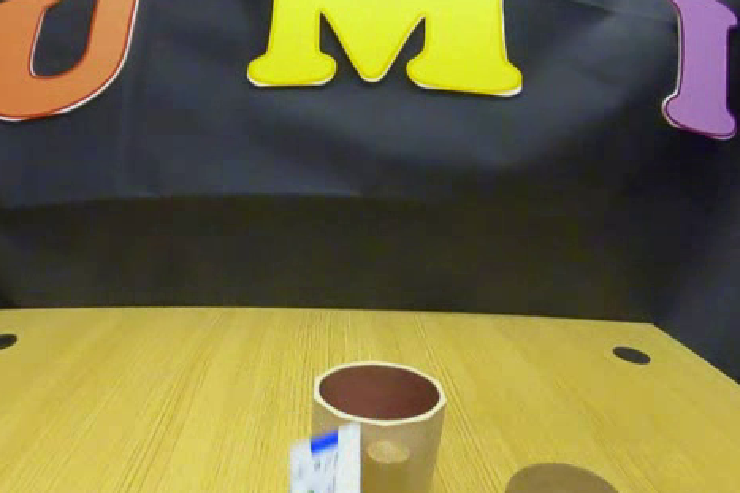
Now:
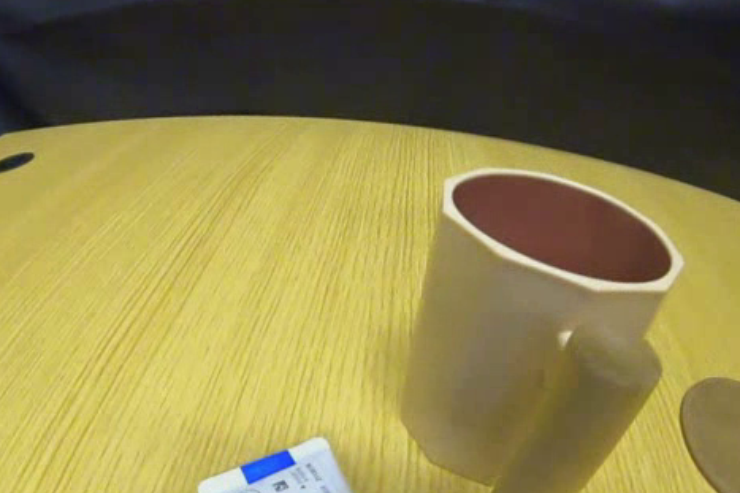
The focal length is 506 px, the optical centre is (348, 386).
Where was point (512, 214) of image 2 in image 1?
[350, 391]
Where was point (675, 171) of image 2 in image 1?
[531, 308]
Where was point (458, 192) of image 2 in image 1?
[322, 383]
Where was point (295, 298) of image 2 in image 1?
[240, 451]
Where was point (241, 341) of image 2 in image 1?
[210, 480]
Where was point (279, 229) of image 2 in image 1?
[223, 404]
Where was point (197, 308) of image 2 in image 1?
[177, 461]
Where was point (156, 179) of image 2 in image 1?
[127, 366]
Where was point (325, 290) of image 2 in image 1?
[259, 445]
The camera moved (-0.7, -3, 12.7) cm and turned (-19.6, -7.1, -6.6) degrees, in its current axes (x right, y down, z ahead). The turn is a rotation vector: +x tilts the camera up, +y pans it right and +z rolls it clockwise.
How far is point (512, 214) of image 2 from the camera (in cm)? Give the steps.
In image 1: (350, 391)
Lens distortion: too large to triangulate
Estimated depth: about 15.4 cm
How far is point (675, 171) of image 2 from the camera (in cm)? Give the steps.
In image 1: (531, 308)
Lens distortion: too large to triangulate
Estimated depth: about 43.4 cm
